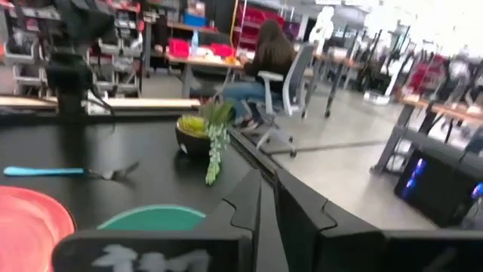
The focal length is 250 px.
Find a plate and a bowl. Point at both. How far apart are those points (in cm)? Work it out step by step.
Plate: at (35, 219), depth ≈ 29.3 cm
Bowl: at (193, 143), depth ≈ 50.3 cm
Offset across the image ≈ 17.3 cm
Depth offset = 50.3 − 29.3 = 21.0 cm
Total distance = √(offset across the image² + depth offset²) = √(17.3² + 21.0²) = 27.2 cm
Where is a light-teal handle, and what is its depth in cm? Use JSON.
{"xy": [16, 171], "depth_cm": 38.1}
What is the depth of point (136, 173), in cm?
44.0
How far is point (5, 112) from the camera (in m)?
0.511
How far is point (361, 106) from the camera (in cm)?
466.0
